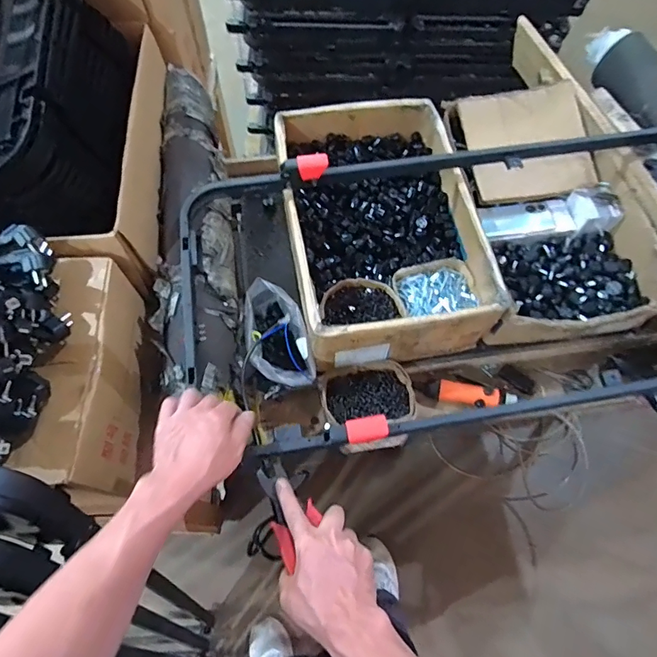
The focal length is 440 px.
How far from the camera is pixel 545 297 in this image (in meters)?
0.894

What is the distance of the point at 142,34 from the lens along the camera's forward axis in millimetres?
886

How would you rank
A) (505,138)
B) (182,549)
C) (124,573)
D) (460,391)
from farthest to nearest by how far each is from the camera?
(182,549)
(505,138)
(460,391)
(124,573)

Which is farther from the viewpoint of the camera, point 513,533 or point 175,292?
point 513,533

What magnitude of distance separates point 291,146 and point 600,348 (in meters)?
0.797

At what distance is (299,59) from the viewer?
1.471 meters

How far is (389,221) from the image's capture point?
0.948m

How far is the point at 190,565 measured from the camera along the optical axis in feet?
4.147

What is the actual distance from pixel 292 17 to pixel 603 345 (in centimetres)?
126.9

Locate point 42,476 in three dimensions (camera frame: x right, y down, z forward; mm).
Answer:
(-355, 184, 550)

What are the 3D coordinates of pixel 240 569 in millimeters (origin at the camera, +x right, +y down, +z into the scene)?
(-258, 708, 1303)

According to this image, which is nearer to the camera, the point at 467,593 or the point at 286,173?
the point at 286,173

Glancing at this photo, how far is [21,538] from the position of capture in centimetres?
51.9

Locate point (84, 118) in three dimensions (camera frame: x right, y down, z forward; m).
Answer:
(-0.381, -0.328, 0.694)

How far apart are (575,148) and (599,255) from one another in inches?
9.00

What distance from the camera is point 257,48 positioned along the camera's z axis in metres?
1.421

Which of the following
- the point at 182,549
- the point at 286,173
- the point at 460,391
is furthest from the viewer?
the point at 182,549

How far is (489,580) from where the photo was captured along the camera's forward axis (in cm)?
135.0

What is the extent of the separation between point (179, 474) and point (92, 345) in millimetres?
276

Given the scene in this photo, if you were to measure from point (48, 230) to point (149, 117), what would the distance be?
30.9 centimetres

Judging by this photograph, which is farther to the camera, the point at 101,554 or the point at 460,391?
the point at 460,391

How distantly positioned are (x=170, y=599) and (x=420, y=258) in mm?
1128

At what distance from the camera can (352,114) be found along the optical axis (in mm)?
982
